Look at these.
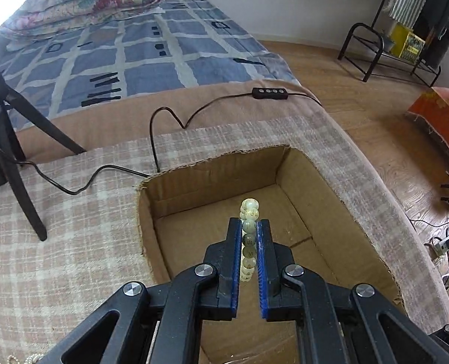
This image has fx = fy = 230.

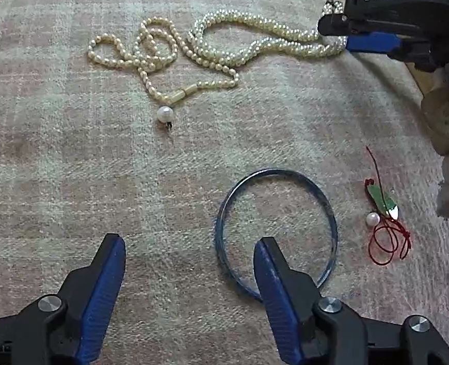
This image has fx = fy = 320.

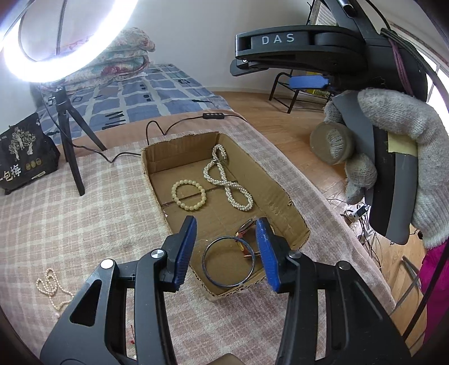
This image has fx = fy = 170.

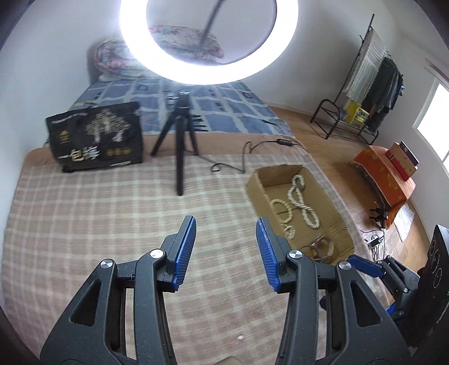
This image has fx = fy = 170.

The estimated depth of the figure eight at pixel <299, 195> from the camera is 0.41 m.
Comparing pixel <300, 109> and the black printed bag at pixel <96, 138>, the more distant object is pixel <300, 109>.
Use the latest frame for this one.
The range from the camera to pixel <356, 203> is 1.03 m.
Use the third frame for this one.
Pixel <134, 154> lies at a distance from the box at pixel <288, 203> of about 0.32 m.
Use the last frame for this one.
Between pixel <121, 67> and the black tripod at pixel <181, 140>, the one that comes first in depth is the black tripod at pixel <181, 140>.
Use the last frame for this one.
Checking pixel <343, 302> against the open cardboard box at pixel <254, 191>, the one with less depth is pixel <343, 302>.
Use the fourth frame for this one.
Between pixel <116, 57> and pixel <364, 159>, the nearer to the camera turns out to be pixel <116, 57>.
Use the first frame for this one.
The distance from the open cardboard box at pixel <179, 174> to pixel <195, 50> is 0.44 m.
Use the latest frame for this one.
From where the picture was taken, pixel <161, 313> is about 0.04 m away.
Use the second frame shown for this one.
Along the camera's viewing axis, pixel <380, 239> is 0.18 m out.
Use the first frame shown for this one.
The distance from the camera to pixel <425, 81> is 1.81 m.
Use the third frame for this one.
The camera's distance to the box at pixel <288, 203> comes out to 0.25 m.
